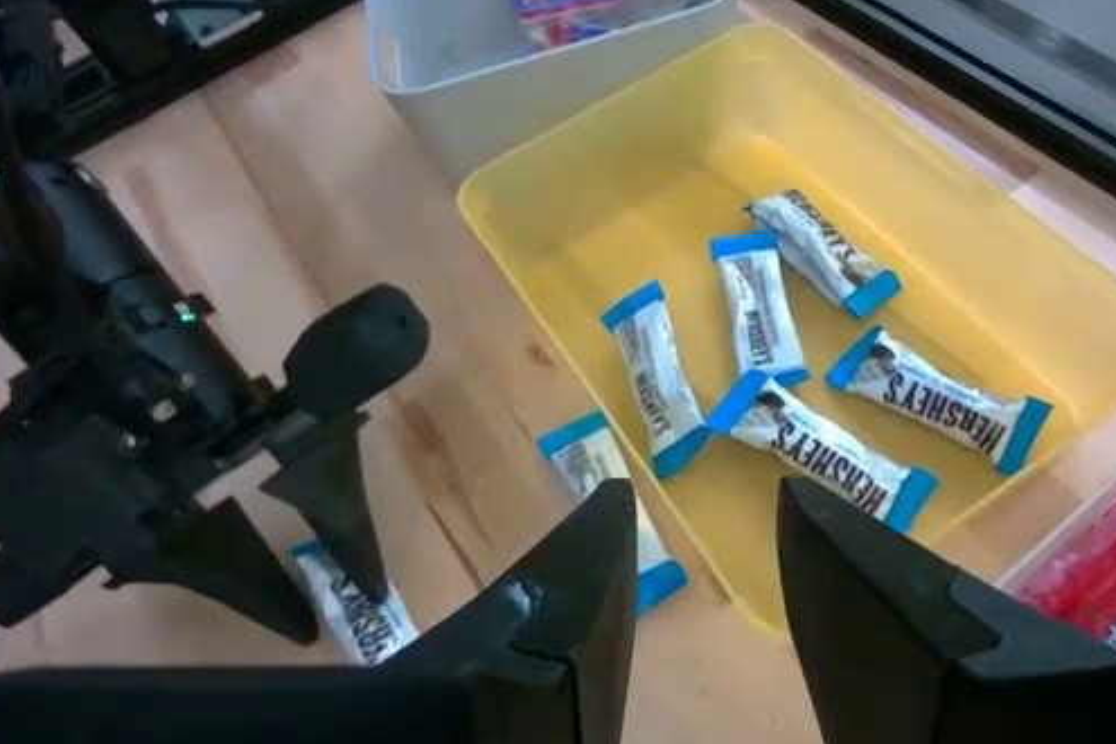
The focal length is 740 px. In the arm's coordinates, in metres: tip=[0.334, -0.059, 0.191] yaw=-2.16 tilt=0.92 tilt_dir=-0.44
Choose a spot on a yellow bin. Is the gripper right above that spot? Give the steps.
Yellow bin: pixel (1063, 330)
Spot straight below the gripper: (780, 711)
Error right in the picture ≈ 0.132 m
Error up in the picture ≈ 0.143 m
Picture right, in the arm's axes = (cos(yaw), sin(yaw)) = (cos(-2.16), sin(-2.16)) = (-0.556, -0.831)
Picture up, in the arm's axes = (-sin(yaw), cos(yaw)) = (0.831, -0.556)
Move = error right · picture right + error up · picture up = 0.132 · (-0.556, -0.831) + 0.143 · (0.831, -0.556) = (0.045, -0.189) m
New position = tip + move = (0.334, -0.059) + (0.045, -0.189) = (0.379, -0.248) m
Length of the move = √(0.045² + (-0.189)²) = 0.194 m
Lined up (within 0.02 m)? 0.194 ≥ 0.02, so no
